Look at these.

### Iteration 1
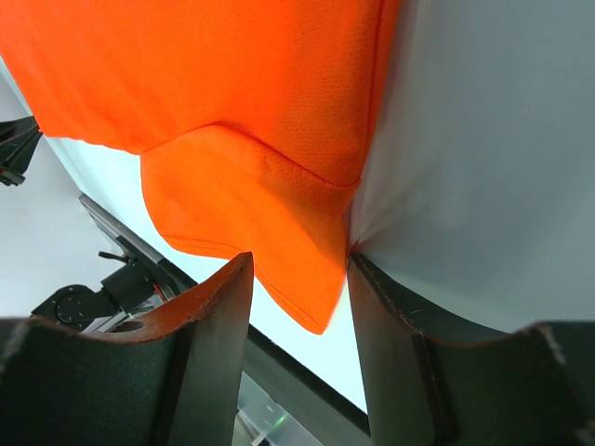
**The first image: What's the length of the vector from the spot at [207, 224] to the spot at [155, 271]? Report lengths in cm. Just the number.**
29.2


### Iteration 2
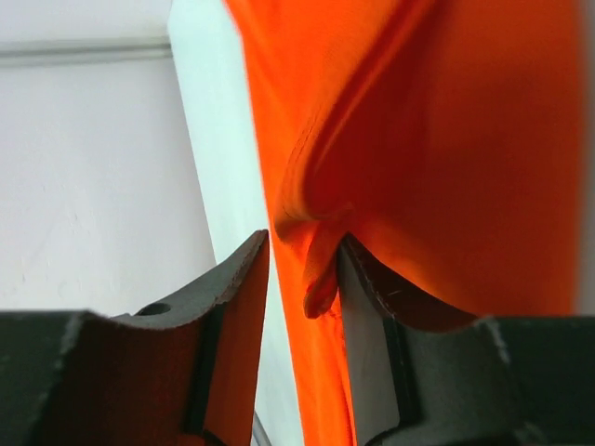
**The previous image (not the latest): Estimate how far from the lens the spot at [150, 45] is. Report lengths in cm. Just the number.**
18.2


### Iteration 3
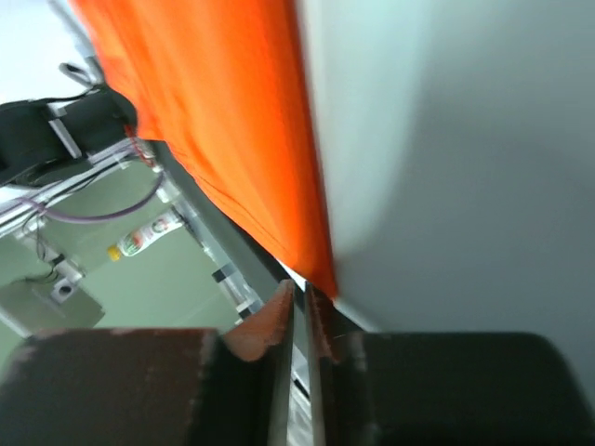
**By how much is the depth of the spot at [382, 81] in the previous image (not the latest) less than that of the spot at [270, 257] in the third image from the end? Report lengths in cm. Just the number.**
8.5


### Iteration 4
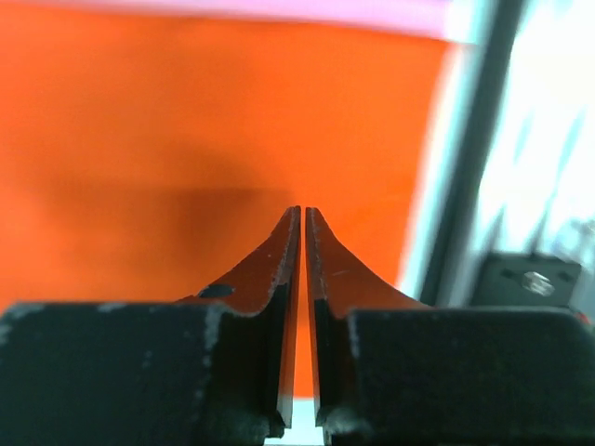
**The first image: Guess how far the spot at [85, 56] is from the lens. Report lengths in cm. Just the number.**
25.1

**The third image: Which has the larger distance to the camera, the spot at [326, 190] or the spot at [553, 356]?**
spot at [326, 190]

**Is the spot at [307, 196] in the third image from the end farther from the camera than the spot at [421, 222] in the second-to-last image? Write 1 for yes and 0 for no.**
1

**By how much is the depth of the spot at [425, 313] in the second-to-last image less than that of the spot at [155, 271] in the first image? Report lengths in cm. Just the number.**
39.9

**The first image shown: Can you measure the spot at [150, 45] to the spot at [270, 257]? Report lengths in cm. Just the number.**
13.1

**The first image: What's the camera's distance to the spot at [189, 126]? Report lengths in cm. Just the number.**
20.2

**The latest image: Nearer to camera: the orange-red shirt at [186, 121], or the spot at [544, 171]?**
orange-red shirt at [186, 121]

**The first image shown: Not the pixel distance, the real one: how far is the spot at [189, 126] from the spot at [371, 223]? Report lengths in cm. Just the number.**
12.1

